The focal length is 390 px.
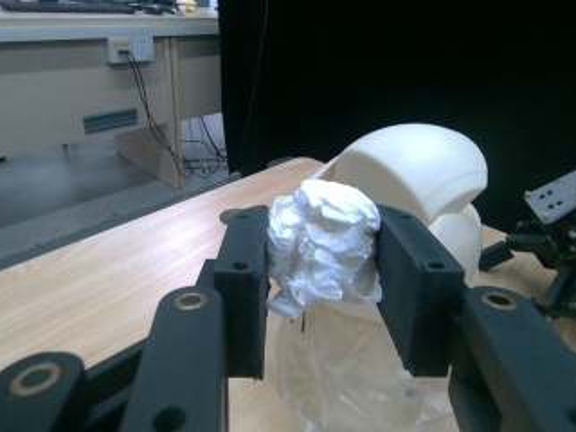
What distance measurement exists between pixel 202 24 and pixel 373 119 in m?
0.893

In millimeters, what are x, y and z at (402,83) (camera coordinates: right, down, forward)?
(323, -375, 1112)

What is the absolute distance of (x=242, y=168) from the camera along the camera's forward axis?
1.712 m

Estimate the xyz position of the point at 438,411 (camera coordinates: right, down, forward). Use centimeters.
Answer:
(9.6, 12.5, 25.2)

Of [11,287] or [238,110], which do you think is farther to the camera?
[238,110]

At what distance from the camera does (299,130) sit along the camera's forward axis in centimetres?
148.6

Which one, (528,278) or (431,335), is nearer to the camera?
(431,335)

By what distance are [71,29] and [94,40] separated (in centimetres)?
9.0

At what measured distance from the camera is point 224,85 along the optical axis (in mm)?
1587

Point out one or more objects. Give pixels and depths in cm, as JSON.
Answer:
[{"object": "bin", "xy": [423, 171], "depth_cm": 22.2}]

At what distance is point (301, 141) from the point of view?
1502 millimetres

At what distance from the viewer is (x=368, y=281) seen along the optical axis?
10.2 centimetres

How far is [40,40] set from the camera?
1.234 metres

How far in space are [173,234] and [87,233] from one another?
1218 mm

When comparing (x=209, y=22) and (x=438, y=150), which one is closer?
(x=438, y=150)

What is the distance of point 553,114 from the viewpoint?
0.887 metres

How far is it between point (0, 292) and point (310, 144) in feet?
3.916

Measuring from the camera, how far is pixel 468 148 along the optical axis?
0.774ft
